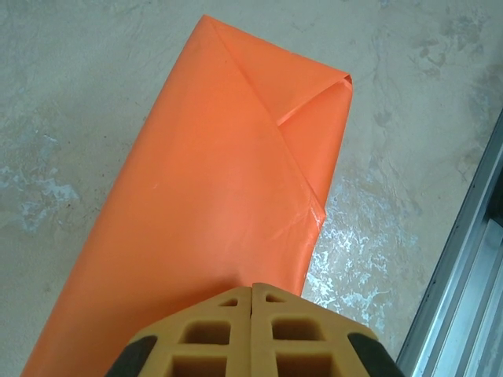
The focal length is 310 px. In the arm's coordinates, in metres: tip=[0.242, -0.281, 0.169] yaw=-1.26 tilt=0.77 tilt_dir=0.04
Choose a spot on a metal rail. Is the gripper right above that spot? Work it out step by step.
Metal rail: pixel (464, 298)
Spot straight below the gripper: (201, 284)
Error right in the picture ~ 0.255 m
Error up in the picture ~ -0.015 m
Picture right, in the arm's axes = (cos(yaw), sin(yaw)) = (cos(-1.26), sin(-1.26)) = (0.306, -0.952)
Picture up, in the arm's axes = (-sin(yaw), cos(yaw)) = (0.952, 0.306)
Move = error right * picture right + error up * picture up = 0.255 * (0.306, -0.952) + (-0.015) * (0.952, 0.306) = (0.064, -0.247) m
Target = tip + move = (0.242, -0.281) + (0.064, -0.247) = (0.306, -0.528) m
Length of the move = sqrt(0.064**2 + (-0.247)**2) = 0.255 m
Lined up (within 0.02 m)? 0.255 >= 0.02, so no
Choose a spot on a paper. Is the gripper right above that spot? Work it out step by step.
Paper: pixel (229, 196)
Spot straight below the gripper: (201, 284)
Error right in the picture ~ -0.008 m (measured in the arm's xy plane; from this camera angle, the point appears right of the landing spot)
Error up in the picture ~ 0.031 m
Picture right, in the arm's axes = (cos(yaw), sin(yaw)) = (cos(-1.26), sin(-1.26)) = (0.306, -0.952)
Picture up, in the arm's axes = (-sin(yaw), cos(yaw)) = (0.952, 0.306)
Move = error right * picture right + error up * picture up = -0.008 * (0.306, -0.952) + 0.031 * (0.952, 0.306) = (0.027, 0.017) m
Target = tip + move = (0.242, -0.281) + (0.027, 0.017) = (0.269, -0.264) m
Length of the move = sqrt(0.027**2 + 0.017**2) = 0.032 m
Lined up (within 0.02 m)? 0.032 >= 0.02, so no
